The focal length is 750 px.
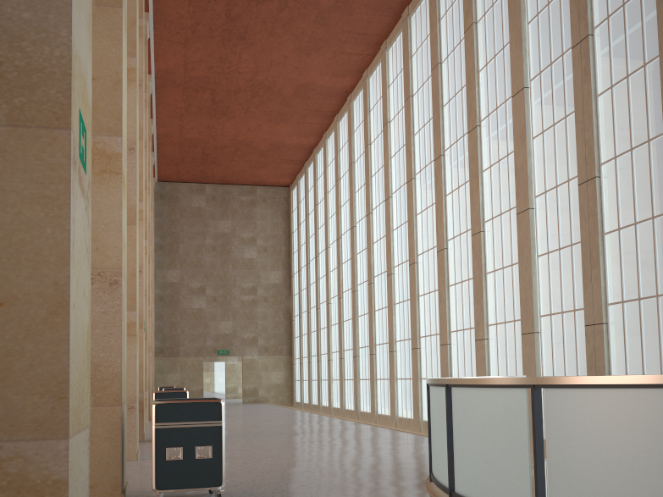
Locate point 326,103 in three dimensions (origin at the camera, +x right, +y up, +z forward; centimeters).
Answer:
(-26, 815, 4349)

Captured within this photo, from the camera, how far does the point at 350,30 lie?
34.7 m

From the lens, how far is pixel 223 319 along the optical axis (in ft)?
193

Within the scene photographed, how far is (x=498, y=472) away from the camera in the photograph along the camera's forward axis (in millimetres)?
8631

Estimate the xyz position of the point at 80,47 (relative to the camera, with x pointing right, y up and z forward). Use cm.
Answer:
(-187, 149, 583)

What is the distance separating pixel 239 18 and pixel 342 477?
24900 millimetres

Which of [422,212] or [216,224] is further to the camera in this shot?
[216,224]

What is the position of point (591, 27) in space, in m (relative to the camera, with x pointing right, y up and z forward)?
(6.31, 5.33, 18.51)

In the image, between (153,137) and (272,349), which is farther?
(272,349)

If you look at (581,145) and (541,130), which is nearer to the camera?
(581,145)

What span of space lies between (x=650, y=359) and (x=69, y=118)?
45.7ft

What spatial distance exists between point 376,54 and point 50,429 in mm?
34211

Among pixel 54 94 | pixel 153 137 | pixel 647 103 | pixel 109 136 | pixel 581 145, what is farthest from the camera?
pixel 153 137

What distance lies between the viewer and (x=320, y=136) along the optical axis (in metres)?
49.2

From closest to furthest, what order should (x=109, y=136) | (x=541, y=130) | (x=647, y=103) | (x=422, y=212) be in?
(x=109, y=136)
(x=647, y=103)
(x=541, y=130)
(x=422, y=212)

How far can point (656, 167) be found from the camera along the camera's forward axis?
15.9 meters

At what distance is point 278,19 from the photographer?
33.6 metres

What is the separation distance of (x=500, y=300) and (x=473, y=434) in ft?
46.3

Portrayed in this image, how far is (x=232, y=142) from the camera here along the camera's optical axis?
50.2m

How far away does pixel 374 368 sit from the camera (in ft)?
119

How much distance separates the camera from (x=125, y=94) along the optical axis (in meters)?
13.1

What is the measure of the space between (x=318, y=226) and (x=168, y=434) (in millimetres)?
39841

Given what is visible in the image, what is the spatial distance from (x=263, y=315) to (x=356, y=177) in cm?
2164
